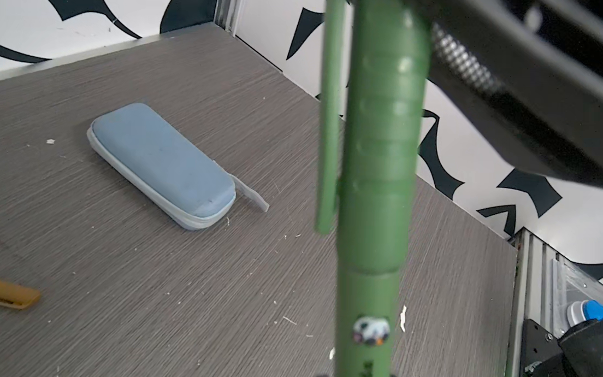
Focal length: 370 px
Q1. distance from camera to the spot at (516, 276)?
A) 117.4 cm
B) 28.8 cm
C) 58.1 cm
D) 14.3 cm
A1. C

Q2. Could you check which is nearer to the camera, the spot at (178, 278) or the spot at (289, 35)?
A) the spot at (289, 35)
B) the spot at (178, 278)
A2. B

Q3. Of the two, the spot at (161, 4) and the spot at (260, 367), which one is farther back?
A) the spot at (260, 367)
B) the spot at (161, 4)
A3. B

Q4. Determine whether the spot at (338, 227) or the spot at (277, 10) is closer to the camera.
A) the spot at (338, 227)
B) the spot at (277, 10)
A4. A

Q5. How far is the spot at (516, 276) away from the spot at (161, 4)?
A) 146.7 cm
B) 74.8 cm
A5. B

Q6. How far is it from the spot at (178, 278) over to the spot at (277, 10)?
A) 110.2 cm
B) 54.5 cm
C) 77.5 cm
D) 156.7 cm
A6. B

